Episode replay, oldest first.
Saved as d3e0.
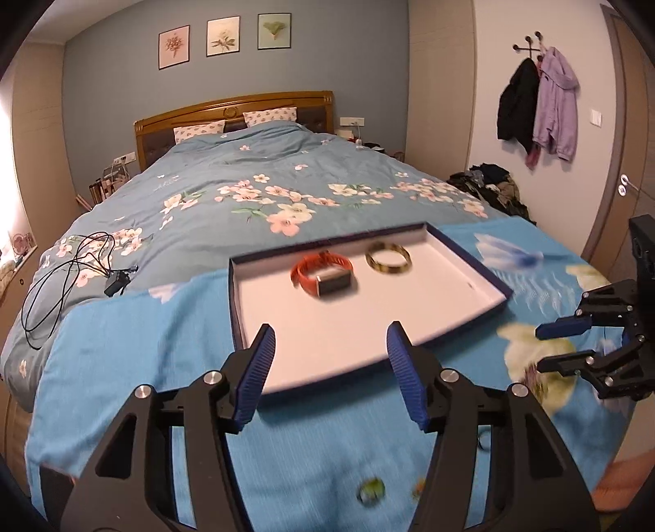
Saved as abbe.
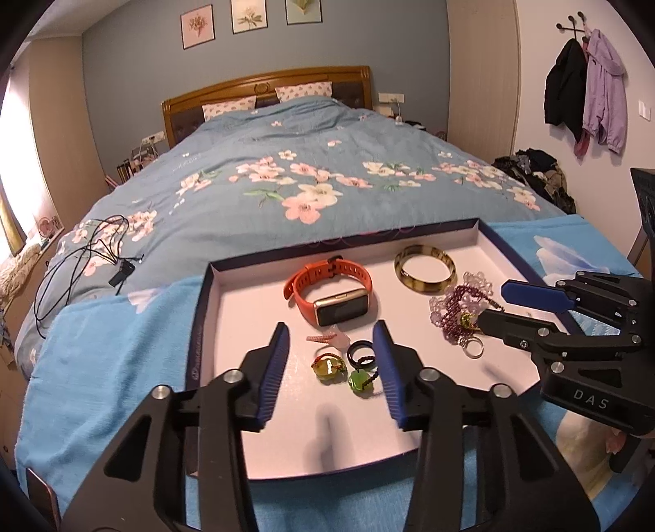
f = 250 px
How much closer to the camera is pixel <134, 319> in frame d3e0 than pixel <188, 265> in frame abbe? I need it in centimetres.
13.3 centimeters
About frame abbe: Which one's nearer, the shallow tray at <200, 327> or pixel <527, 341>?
pixel <527, 341>
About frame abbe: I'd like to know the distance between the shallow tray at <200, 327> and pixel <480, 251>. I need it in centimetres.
29.4 centimeters
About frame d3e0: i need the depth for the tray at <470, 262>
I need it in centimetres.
30.5 centimeters
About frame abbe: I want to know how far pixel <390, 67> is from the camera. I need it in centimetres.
169.4 centimeters
